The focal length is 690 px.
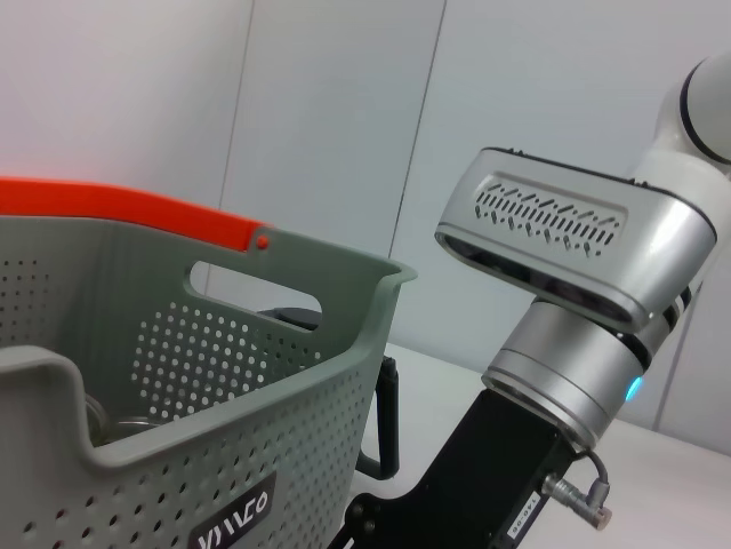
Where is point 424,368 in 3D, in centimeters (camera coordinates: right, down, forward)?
(8.3, 11.2, 86.7)

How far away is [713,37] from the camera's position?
0.771 metres

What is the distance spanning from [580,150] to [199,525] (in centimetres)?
71.3

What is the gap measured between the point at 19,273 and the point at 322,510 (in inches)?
9.72

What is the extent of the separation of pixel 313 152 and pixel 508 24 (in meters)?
0.310

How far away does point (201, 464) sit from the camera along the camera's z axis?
243 millimetres

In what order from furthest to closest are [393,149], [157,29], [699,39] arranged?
[393,149], [699,39], [157,29]

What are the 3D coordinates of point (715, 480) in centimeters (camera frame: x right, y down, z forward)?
(35.7, 20.2, 70.2)

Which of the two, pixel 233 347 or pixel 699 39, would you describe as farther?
pixel 699 39

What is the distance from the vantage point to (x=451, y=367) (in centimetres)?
89.7

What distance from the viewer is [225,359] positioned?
484 mm

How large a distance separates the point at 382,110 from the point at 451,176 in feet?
0.419

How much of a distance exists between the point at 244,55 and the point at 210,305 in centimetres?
25.3

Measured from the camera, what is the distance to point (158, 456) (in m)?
0.217

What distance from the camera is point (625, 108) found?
2.670 ft

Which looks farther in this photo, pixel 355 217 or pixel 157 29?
pixel 355 217

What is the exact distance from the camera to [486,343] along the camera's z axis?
0.907 meters

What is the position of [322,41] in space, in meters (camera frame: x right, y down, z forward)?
(-0.036, -0.245, 0.722)

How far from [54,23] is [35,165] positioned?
8.9 centimetres

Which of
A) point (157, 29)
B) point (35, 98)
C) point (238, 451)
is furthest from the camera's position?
point (157, 29)

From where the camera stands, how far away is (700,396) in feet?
2.633

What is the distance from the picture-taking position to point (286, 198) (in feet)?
2.386

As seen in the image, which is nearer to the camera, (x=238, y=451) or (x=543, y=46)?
(x=238, y=451)
